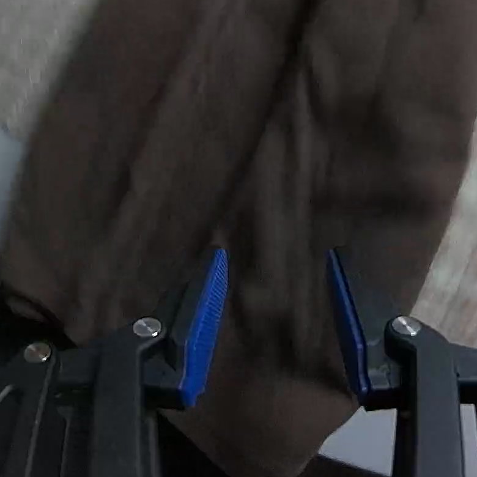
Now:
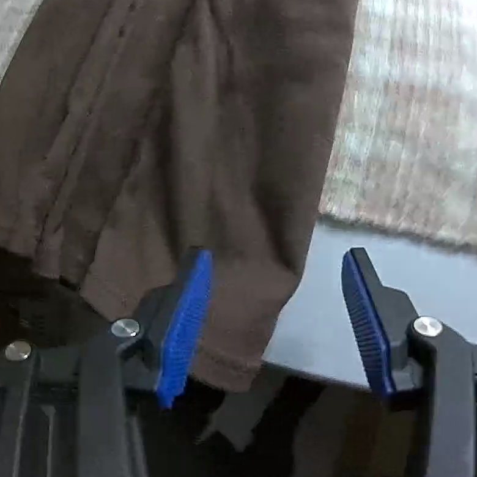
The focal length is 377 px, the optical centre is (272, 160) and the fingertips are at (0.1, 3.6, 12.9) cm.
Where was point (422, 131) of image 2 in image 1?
out of view
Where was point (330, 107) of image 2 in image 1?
[429, 247]
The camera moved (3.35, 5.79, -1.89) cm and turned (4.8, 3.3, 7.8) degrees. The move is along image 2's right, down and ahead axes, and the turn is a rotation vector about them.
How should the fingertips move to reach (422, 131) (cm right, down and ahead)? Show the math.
Same point in image 1: out of view, so can't triangulate
Depth by eye ≈ 14.9 cm
Right of the camera ≈ 6.3 cm
Down from the camera ≈ -1.2 cm
From the fingertips = (right, down, depth) − fingertips = (6.3, -1.2, 14.9) − (0.1, 3.6, 12.9) = (6.2, -4.8, 2.0) cm
Between the fingers? no
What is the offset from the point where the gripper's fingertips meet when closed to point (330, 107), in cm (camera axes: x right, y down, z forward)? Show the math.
Same point in image 1: (429, 247)
Lens distortion: large, but it mostly cancels out here
Without the rotation = (429, 247) rotated by (-4.8, -3.3, -7.8) degrees = (419, 258)
Shift in y = 258 − 107 = 151 px
Pixels from centre = 258 − 160 = 98 px
Depth = (focal length × move down − pixels from centre × move ahead) / shift = (377 × 5.79 − 98 × (-1.89)) / 151 = (2182.83 − (-185.22)) / 151 = 2368.05 / 151 = 15.7 cm
Right of the camera = (x − centre x) × depth / focal length = (330 − 272) × 15.7 / 377 = 2.4 cm
Down from the camera = (y − centre y) × depth / focal length = (107 − 160) × 15.7 / 377 = -2.2 cm
From the fingertips = (right, down, depth) − fingertips = (2.4, -2.2, 15.7) − (0.1, 3.6, 12.9) = (2.3, -5.8, 2.8) cm
Between the fingers? no
